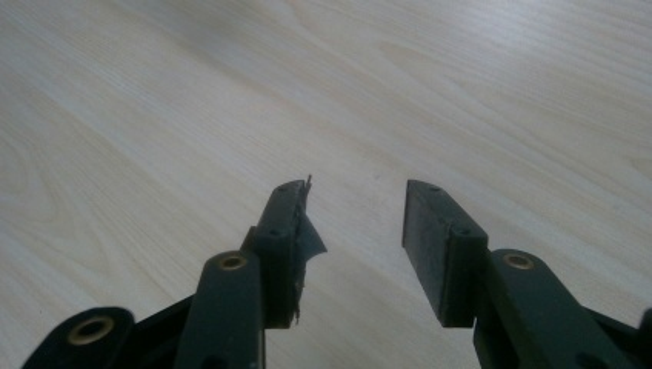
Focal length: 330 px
The camera's distance to the point at x=614, y=225 comes out to 15.2 centimetres.
Of the point at x=592, y=197 and the point at x=382, y=68, the one farther from the camera is the point at x=382, y=68.
The depth of the point at x=153, y=111 is 19.7 centimetres.
